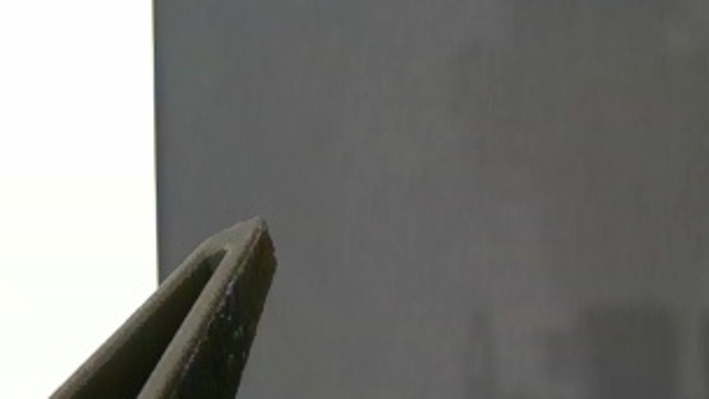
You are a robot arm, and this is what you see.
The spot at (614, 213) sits 0.34 metres from the camera.
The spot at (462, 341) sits 0.36 metres from the camera.
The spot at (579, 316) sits 0.34 metres from the camera.
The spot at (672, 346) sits 0.32 metres from the camera.
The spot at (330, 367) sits 0.38 metres from the camera.
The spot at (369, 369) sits 0.37 metres from the camera.
